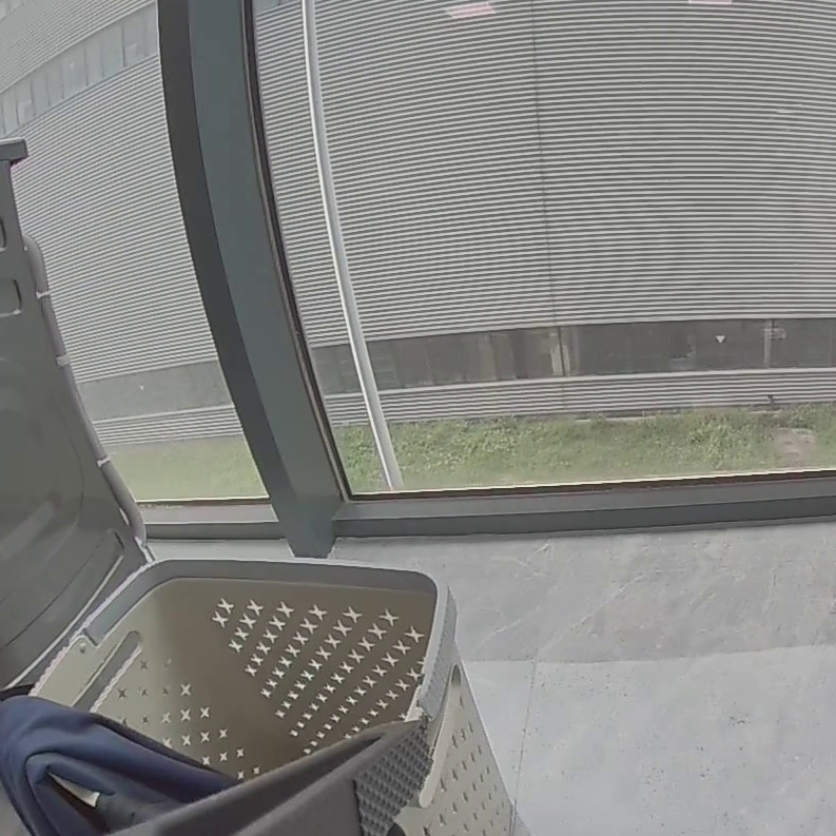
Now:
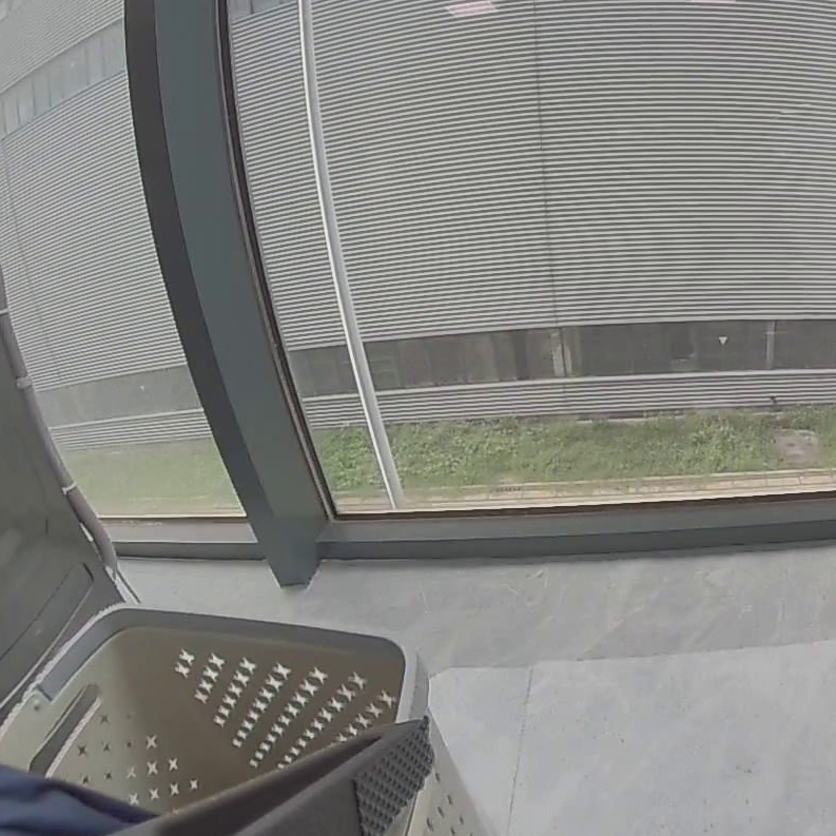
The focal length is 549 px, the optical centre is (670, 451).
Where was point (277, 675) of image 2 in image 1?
[313, 618]
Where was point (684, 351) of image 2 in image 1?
[682, 338]
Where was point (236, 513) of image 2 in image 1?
[257, 496]
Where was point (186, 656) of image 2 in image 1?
[224, 604]
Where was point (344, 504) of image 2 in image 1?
[358, 488]
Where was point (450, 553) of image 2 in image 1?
[460, 530]
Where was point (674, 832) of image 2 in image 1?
[673, 776]
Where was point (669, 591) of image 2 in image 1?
[668, 563]
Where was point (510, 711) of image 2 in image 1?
[520, 670]
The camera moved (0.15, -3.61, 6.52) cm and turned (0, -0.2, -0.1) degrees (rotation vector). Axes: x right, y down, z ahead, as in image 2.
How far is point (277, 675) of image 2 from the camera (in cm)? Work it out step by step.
Same point in image 1: (313, 618)
Lens distortion: too large to triangulate
Depth ≈ 40.1 cm
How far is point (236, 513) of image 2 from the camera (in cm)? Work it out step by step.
Same point in image 1: (257, 496)
Lens distortion: too large to triangulate
Depth ≈ 100.3 cm
